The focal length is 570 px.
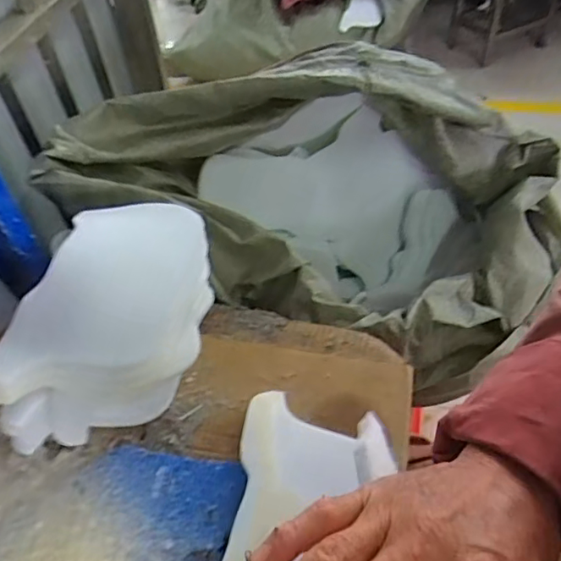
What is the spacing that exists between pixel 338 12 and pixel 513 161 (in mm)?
1393

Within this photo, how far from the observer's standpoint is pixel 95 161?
0.652 metres

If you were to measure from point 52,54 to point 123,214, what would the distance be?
345mm

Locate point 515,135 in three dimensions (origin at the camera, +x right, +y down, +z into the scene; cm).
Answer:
(34.1, -21.0, 81.5)

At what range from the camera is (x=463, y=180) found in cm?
86.4

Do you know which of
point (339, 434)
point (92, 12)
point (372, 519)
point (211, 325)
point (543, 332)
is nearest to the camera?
point (372, 519)

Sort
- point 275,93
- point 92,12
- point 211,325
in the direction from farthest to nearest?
1. point 92,12
2. point 275,93
3. point 211,325

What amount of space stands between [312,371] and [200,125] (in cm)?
33.9

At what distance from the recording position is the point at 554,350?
33.5 centimetres

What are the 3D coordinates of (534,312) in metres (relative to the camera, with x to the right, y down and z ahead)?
(0.329, 0.042, 0.735)

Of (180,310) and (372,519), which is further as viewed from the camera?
(180,310)

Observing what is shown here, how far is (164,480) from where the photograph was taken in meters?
0.508

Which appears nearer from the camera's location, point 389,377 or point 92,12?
point 389,377

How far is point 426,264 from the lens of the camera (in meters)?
0.919

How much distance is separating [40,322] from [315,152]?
551mm

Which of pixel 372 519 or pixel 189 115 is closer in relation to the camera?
pixel 372 519

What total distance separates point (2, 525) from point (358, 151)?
700 millimetres

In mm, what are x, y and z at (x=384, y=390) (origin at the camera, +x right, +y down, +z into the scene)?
(101, 106, 554)

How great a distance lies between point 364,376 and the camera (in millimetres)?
568

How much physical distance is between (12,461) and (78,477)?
0.227 ft

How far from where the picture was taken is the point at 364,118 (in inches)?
35.59

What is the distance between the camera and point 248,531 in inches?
17.91

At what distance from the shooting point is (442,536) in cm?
24.9
